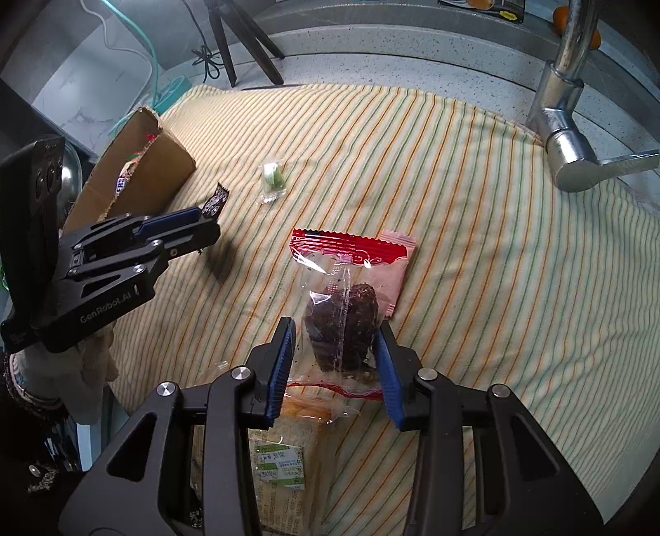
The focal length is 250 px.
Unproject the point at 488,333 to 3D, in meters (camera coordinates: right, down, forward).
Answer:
(0.092, 0.042, 0.124)

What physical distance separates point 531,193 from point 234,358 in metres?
0.245

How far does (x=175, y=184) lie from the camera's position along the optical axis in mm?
224

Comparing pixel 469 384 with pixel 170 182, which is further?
pixel 170 182

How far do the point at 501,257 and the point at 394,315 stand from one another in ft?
0.253

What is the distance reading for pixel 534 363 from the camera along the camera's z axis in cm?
10.8

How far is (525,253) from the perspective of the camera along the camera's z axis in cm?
12.8

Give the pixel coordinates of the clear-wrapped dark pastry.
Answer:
(342, 326)

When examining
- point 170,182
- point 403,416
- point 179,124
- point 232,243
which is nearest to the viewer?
point 403,416

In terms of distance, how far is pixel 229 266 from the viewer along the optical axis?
0.606 ft

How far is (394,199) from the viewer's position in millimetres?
162

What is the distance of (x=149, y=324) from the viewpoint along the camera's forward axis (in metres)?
0.197

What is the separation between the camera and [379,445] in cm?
12.2

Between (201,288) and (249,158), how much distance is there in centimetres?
12.3

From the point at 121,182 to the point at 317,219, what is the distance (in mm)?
244

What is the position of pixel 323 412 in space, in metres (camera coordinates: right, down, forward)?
(-0.004, 0.080, 0.116)

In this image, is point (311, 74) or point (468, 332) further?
point (311, 74)

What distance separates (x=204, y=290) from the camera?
186 mm
